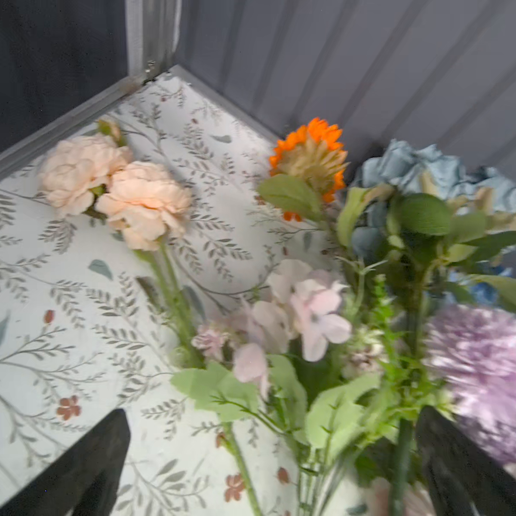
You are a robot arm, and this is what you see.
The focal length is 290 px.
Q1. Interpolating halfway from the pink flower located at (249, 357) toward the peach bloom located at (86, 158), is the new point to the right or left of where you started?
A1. Left

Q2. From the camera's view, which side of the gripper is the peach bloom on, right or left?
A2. Left

